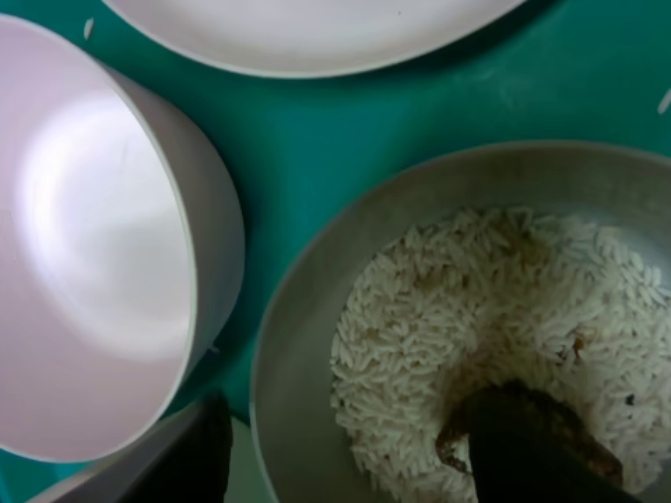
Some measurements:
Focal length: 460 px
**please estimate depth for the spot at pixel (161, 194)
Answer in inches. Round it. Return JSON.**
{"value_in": 6}

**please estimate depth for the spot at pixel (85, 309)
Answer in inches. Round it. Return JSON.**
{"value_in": 7}

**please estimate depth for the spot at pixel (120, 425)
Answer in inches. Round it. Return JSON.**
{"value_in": 5}

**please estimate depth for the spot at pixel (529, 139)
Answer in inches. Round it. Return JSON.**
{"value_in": 5}

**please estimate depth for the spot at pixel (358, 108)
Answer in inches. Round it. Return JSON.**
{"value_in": 5}

